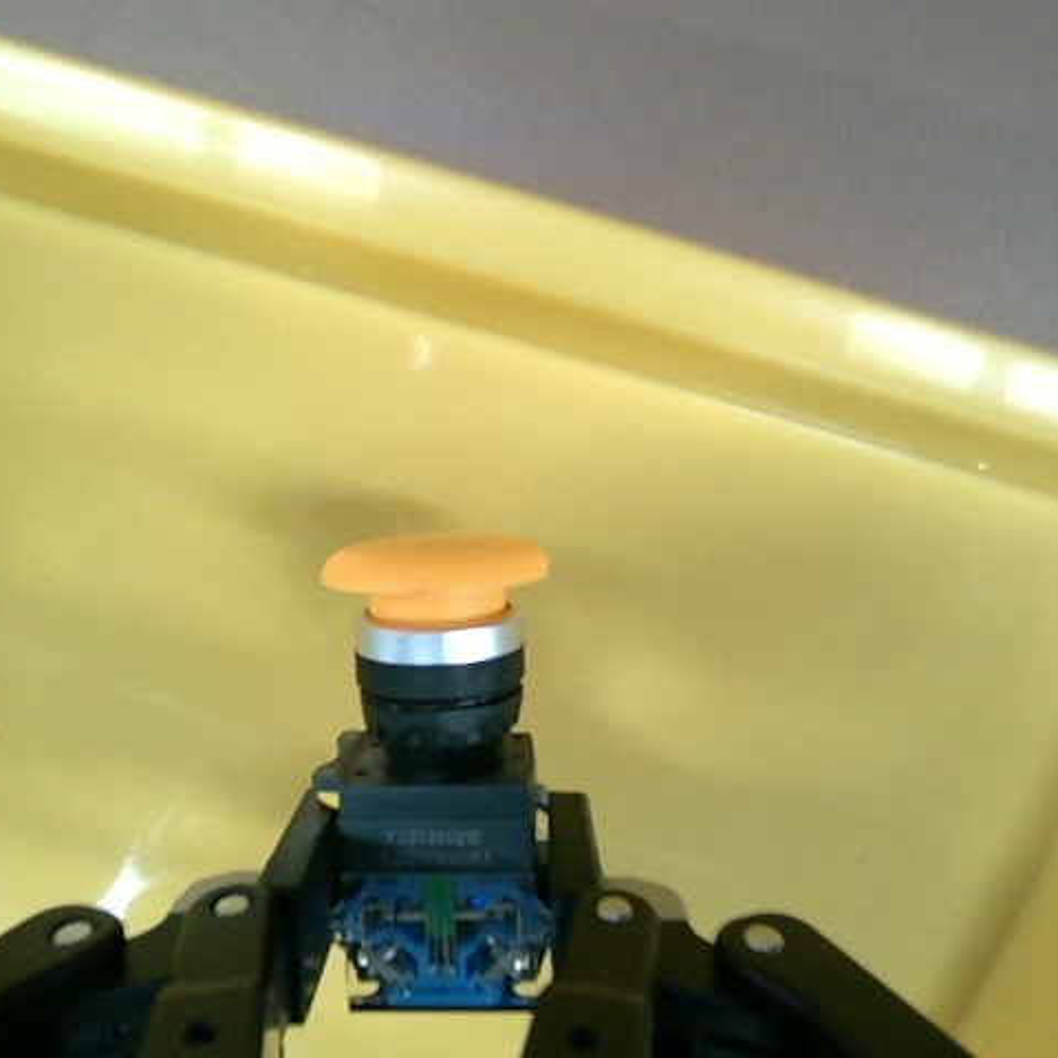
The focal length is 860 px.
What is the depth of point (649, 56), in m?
0.162
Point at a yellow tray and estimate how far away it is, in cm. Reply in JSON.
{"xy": [146, 347], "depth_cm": 17.3}
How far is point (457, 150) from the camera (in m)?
0.165
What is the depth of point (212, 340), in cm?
17.3
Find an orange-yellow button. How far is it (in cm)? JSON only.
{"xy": [426, 583], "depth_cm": 13.8}
